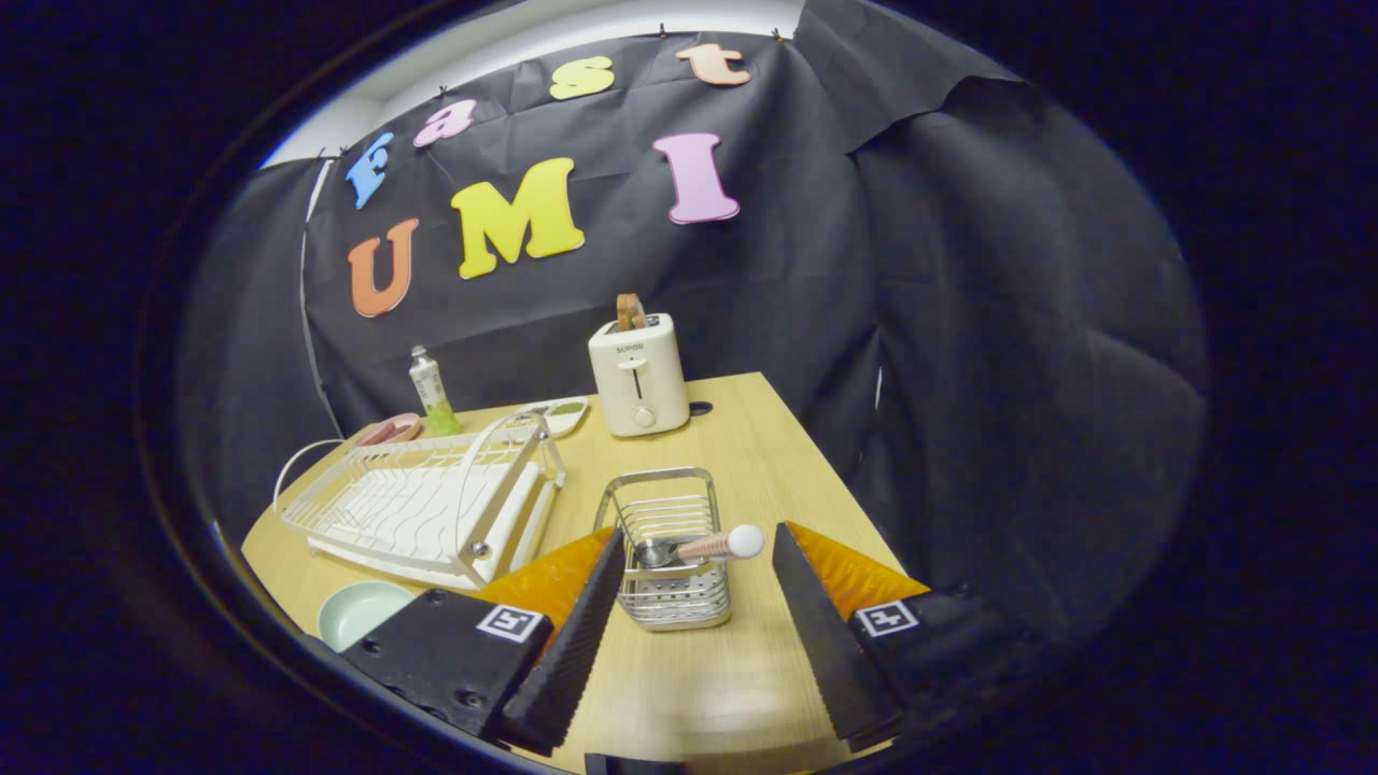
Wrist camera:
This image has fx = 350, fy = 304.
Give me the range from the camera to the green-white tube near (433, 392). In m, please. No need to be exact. It's 0.52 metres away.
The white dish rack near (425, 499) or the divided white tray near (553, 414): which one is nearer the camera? The closer one is the white dish rack.
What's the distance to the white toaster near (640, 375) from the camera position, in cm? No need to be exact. Maybe 45 centimetres.
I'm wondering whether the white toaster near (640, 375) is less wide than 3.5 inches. No
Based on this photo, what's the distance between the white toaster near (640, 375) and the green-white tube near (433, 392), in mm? The distance is about 441 millimetres.
